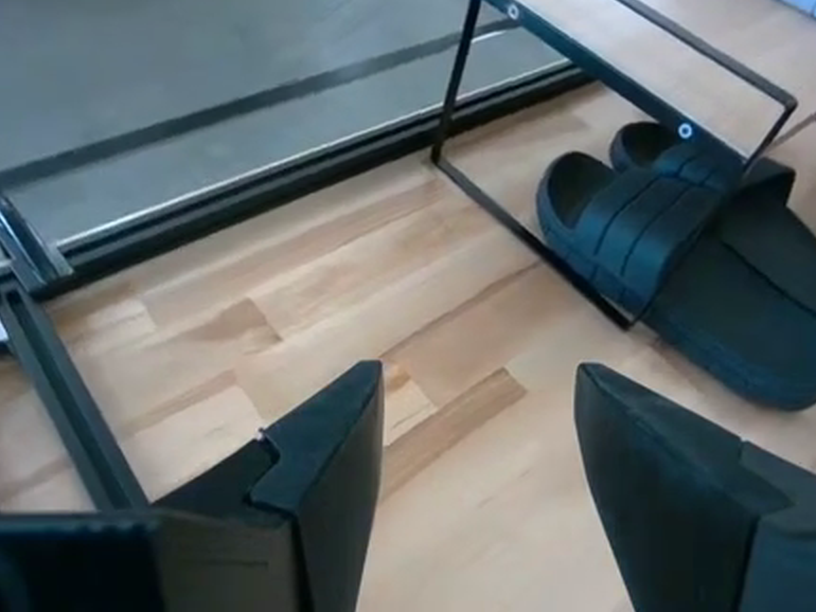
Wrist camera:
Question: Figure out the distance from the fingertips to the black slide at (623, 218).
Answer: About 32.5 cm

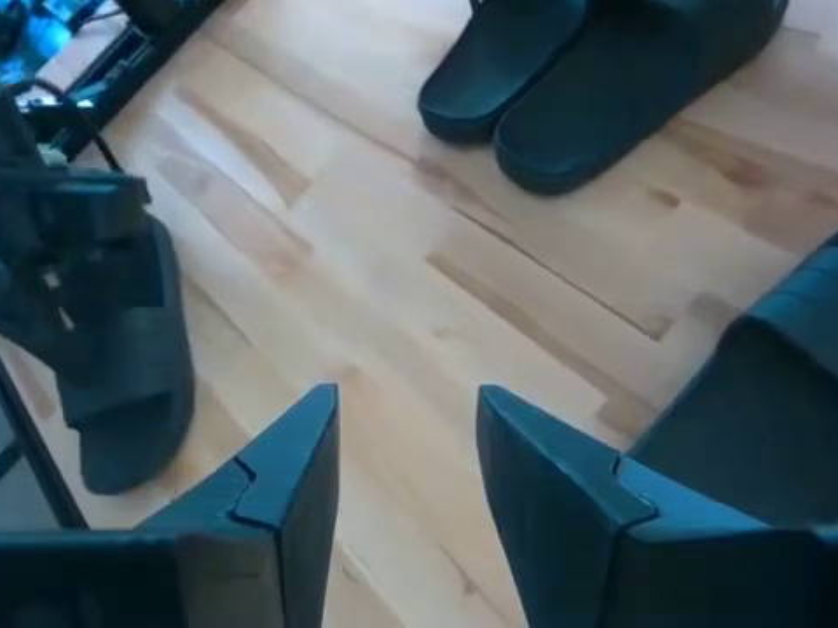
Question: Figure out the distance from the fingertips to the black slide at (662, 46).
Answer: About 38.4 cm

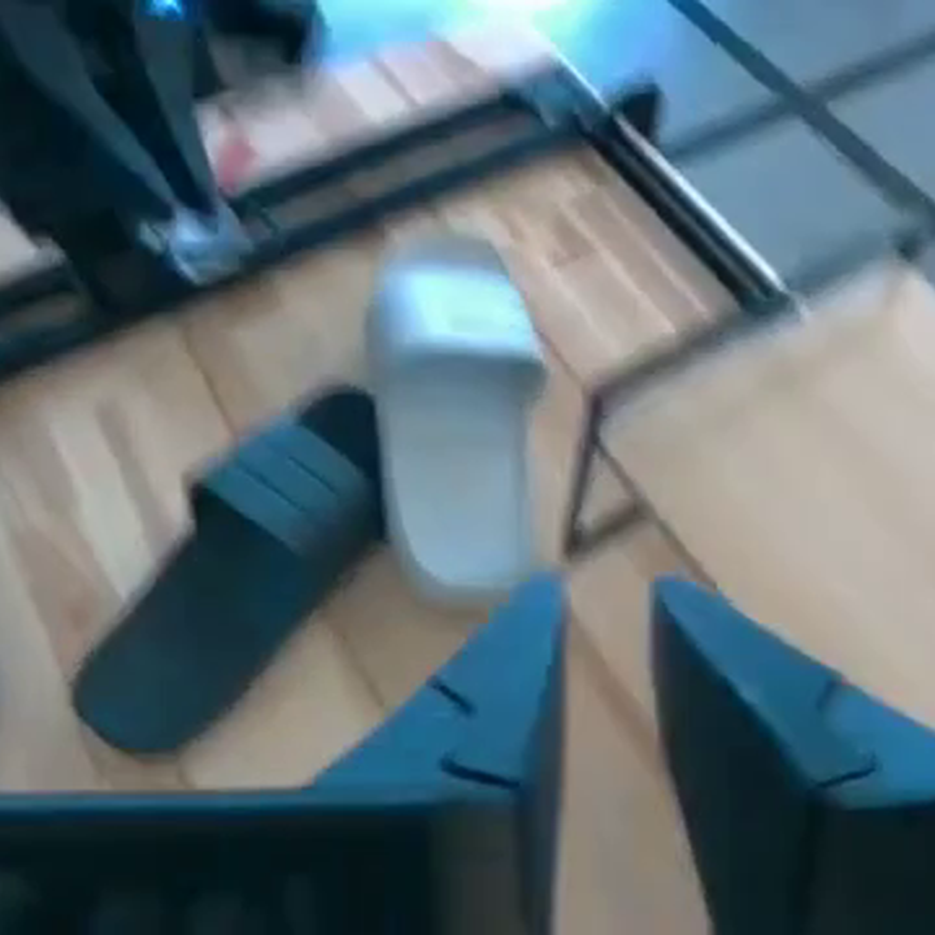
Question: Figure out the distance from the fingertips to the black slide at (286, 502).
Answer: About 38.3 cm

